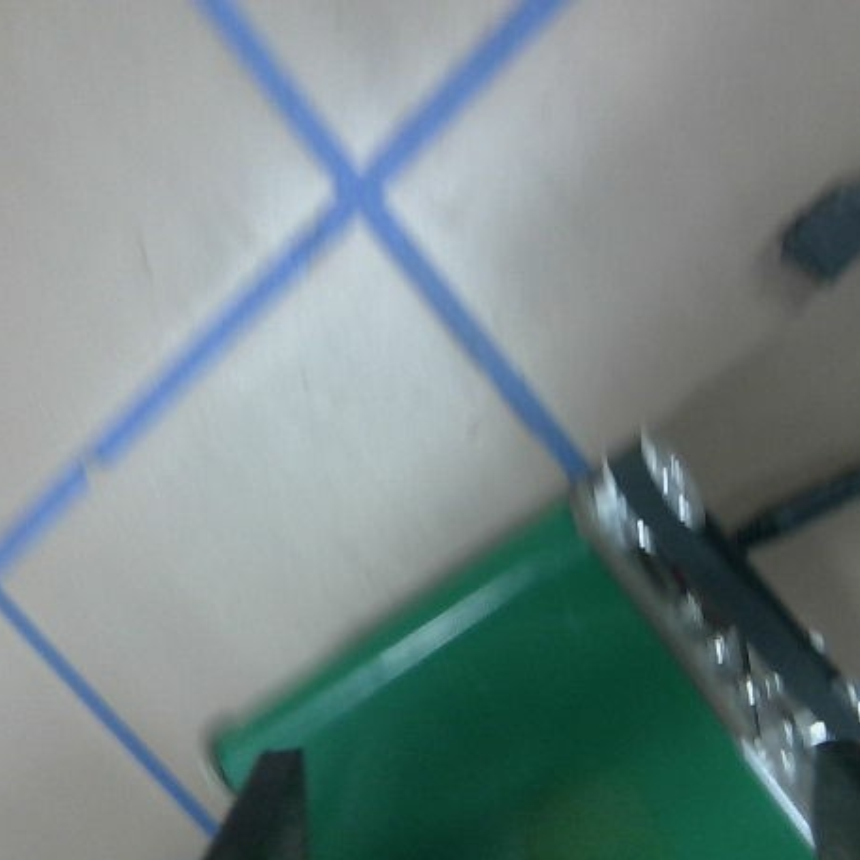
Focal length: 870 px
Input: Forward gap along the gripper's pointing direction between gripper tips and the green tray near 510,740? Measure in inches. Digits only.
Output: 3.6
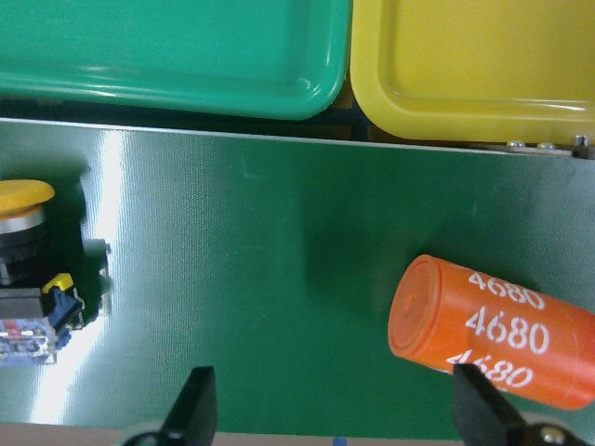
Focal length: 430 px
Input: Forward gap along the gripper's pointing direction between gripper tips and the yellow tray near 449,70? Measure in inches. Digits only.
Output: 4.2
